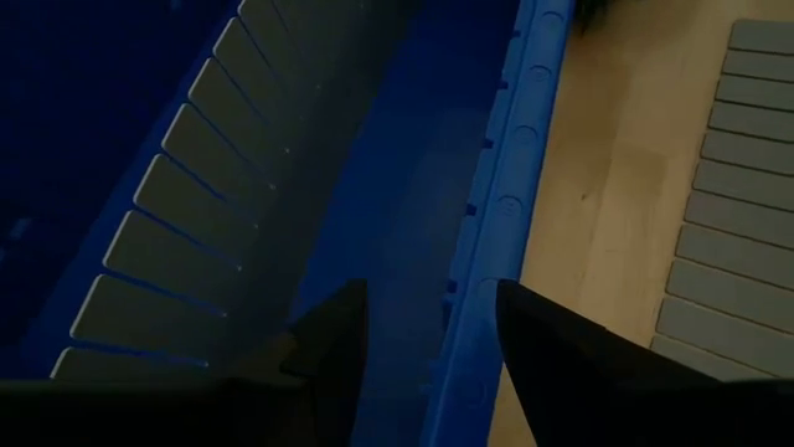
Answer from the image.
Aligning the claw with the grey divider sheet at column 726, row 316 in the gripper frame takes 223 millimeters right and 101 millimeters down.
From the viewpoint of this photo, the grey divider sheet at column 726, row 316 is 284 millimeters away.
